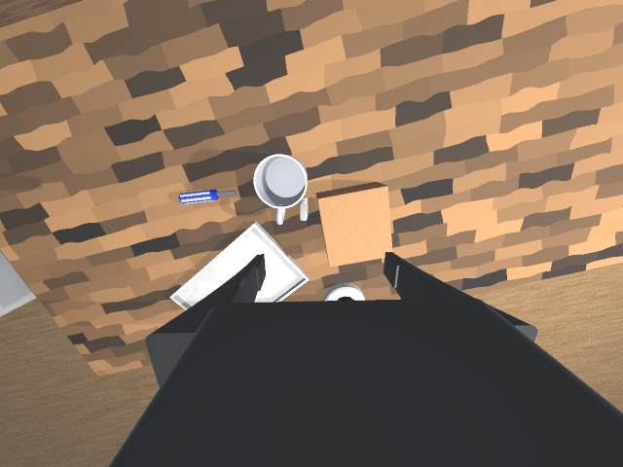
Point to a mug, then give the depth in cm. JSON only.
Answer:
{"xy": [280, 182], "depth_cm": 41.2}

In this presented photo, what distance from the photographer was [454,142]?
1.309 feet

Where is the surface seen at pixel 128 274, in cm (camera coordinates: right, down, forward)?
(-39.1, 8.8, 47.1)

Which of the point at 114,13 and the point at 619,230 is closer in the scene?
the point at 114,13

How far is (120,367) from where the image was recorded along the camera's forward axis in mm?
553

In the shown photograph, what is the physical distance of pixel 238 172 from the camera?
408mm

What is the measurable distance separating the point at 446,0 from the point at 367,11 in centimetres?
11.9

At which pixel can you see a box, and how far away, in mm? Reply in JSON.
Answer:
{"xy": [355, 223], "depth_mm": 374}

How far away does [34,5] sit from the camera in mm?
502

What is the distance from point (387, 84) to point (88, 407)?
2.49m

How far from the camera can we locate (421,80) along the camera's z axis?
1.204ft

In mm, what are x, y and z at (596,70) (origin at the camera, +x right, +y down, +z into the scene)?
(473, -271, 367)

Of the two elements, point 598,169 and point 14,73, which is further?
point 598,169

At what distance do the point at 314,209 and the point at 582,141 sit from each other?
502 millimetres

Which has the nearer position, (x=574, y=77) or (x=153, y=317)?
(x=574, y=77)

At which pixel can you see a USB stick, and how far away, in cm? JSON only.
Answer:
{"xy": [304, 209], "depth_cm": 42.6}

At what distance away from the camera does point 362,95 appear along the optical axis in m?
0.37

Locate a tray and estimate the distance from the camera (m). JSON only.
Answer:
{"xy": [235, 259], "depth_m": 0.461}

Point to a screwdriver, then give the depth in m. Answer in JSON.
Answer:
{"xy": [203, 196], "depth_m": 0.401}

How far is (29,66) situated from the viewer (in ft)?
1.15

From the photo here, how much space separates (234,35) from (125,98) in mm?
208

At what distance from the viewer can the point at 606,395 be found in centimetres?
159.2
